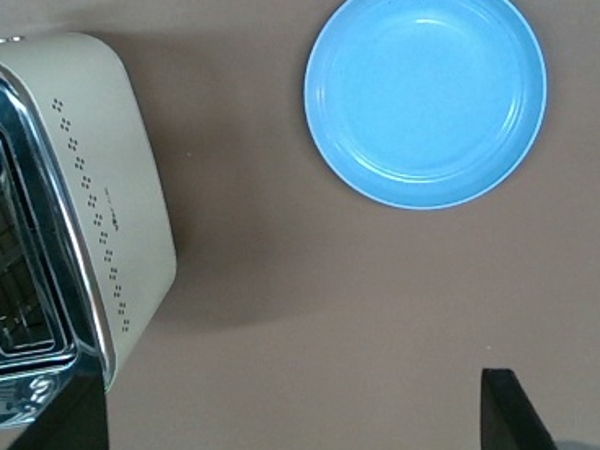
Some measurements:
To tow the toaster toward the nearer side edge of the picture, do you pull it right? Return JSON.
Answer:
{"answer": "no"}
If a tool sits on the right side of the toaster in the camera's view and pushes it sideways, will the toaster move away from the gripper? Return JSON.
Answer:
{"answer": "yes"}
